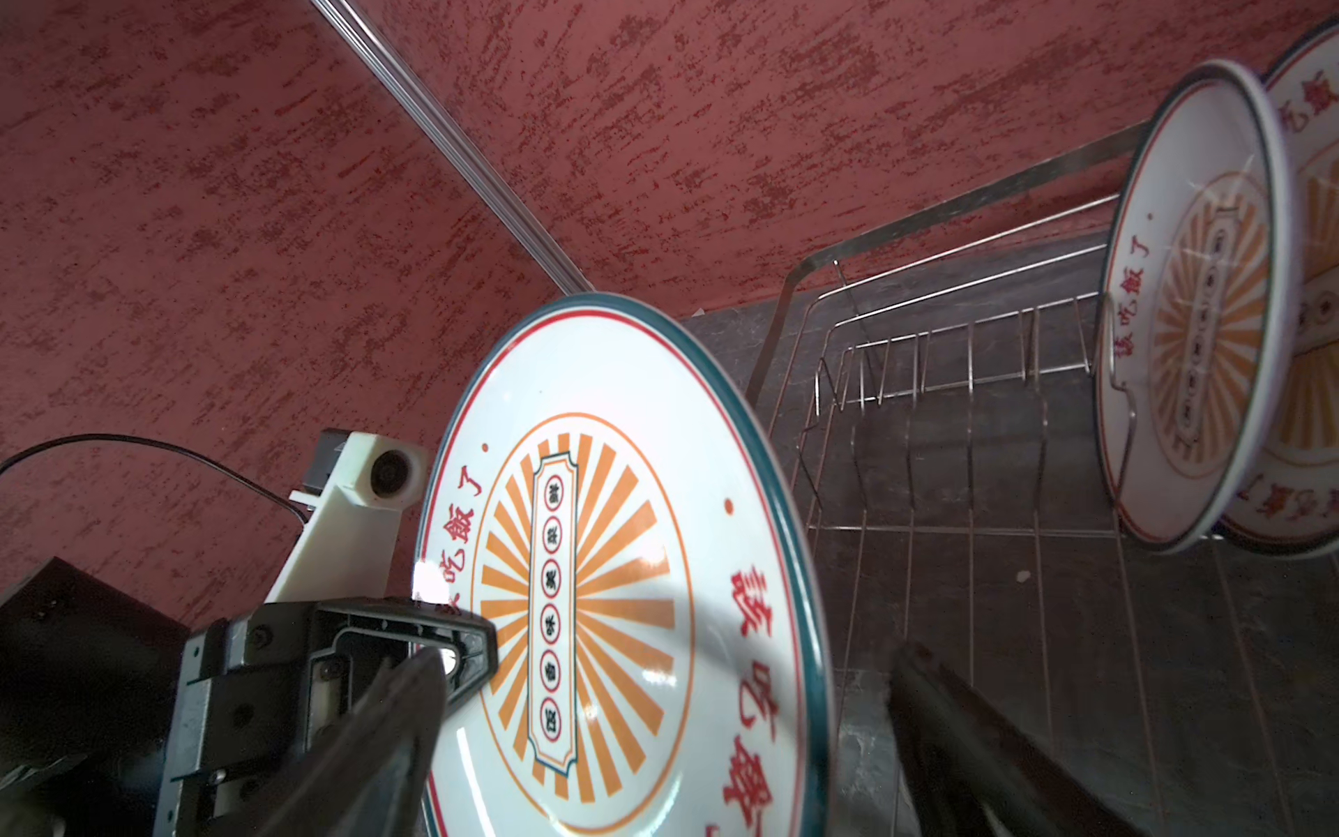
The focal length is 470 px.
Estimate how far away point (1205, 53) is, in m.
0.29
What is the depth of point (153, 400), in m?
0.54
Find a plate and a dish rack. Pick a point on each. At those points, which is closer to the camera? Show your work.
Plate: pixel (1197, 329), depth ≈ 19.3 cm
Dish rack: pixel (895, 480), depth ≈ 34.5 cm
Comparison: 19.3 < 34.5
Closer to the camera: plate
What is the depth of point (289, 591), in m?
0.20
